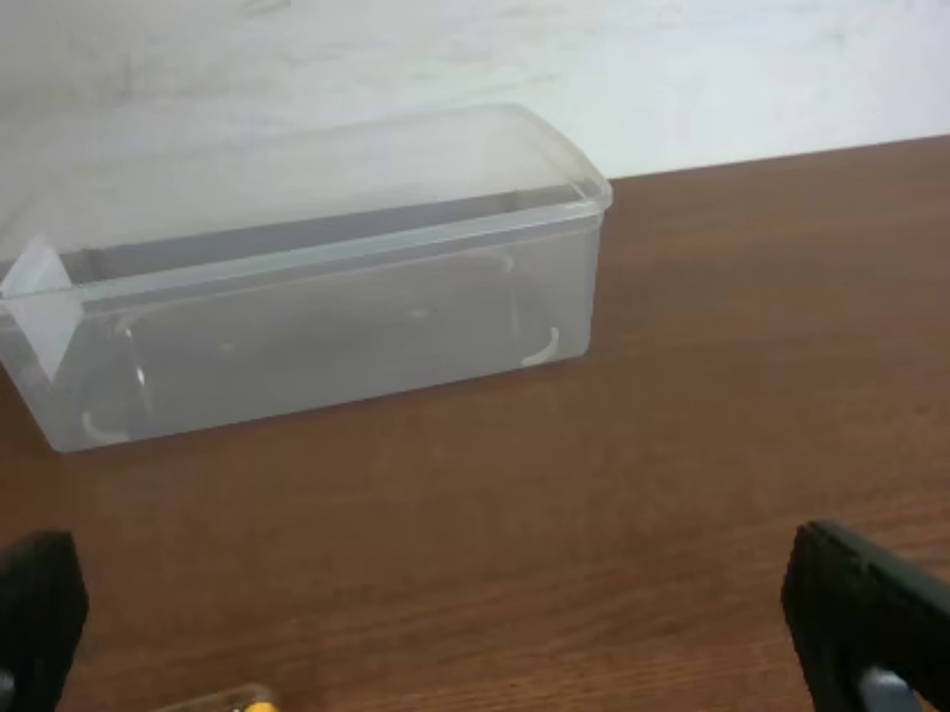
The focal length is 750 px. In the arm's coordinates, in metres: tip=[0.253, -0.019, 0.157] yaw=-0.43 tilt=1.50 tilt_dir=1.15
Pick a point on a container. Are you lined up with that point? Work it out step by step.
Container: pixel (236, 285)
Where the gripper would land if lowered vertically: below the image
Gap right in the image: about -0.099 m
Gap up in the image: about 0.230 m
Image right, in the arm's axes = (cos(yaw), sin(yaw)) = (cos(-0.43), sin(-0.43)) = (0.909, -0.417)
Image up, in the arm's axes = (-sin(yaw), cos(yaw)) = (0.417, 0.909)
Move = gap right * image right + gap up * image up = -0.099 * (0.909, -0.417) + 0.230 * (0.417, 0.909) = (0.006, 0.250) m
Goal = tip + move = (0.253, -0.019) + (0.006, 0.250) = (0.259, 0.231) m
Distance to move = sqrt(0.006^2 + 0.250^2) = 0.250 m
Lined up (within 0.02 m)? 0.250 >= 0.02, so no
